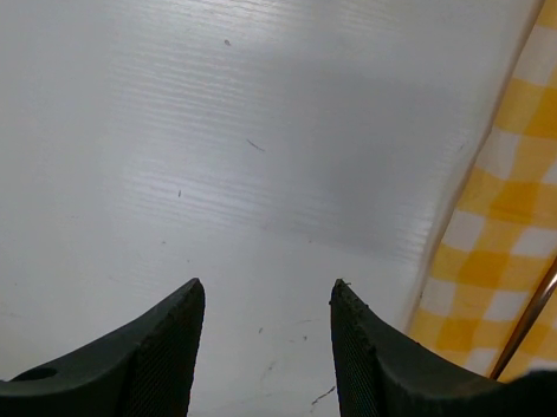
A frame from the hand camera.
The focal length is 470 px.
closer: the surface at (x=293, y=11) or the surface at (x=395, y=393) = The surface at (x=395, y=393)
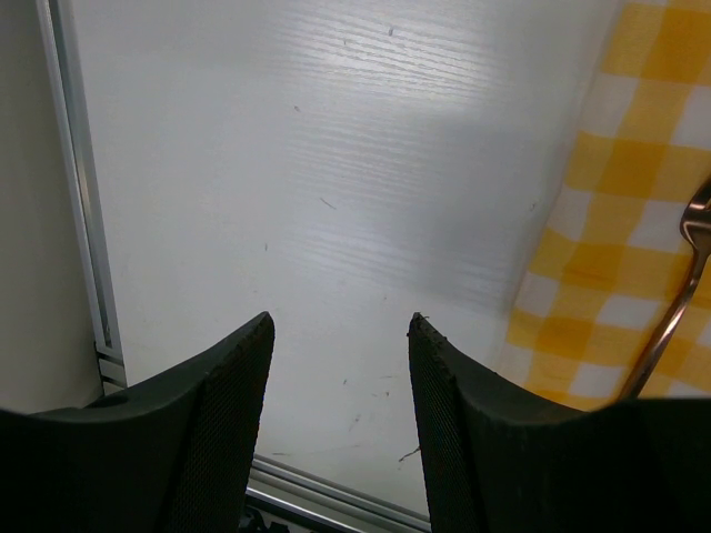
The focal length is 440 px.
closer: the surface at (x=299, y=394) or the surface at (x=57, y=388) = The surface at (x=299, y=394)
